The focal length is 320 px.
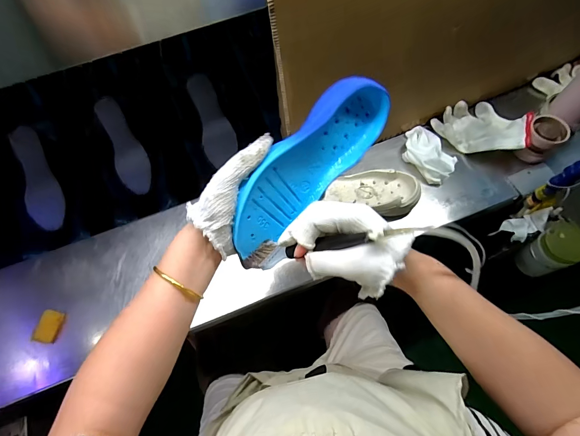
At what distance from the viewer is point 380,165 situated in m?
0.664

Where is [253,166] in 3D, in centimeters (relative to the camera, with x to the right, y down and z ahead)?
(-3.7, -5.3, 33.0)

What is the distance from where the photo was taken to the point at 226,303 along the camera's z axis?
3.419ft

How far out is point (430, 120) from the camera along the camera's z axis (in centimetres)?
67.2

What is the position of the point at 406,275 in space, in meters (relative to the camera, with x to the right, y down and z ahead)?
(0.109, 0.054, 0.300)

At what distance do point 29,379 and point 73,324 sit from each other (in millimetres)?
100

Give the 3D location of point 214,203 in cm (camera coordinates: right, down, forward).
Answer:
(-7.6, -1.5, 32.1)

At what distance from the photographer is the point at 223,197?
1.062ft

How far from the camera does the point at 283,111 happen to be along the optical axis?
512mm

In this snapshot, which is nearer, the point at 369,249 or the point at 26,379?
the point at 369,249

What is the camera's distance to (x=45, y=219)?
0.693 m

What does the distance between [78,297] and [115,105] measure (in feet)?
1.340

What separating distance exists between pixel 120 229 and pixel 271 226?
40.3cm

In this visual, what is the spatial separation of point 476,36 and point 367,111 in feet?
1.101

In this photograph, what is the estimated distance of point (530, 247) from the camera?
661 millimetres

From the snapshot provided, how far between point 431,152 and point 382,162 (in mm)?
92

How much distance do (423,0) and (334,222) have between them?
0.376 m

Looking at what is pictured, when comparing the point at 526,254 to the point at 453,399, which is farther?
the point at 526,254

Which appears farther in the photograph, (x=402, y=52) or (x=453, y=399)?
(x=402, y=52)

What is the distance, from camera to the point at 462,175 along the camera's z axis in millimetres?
635

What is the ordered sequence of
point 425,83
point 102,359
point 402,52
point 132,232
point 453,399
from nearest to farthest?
point 453,399
point 102,359
point 402,52
point 425,83
point 132,232

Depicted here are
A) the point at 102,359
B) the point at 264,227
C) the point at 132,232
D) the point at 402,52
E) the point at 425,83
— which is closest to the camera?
the point at 102,359

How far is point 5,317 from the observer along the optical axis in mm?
577
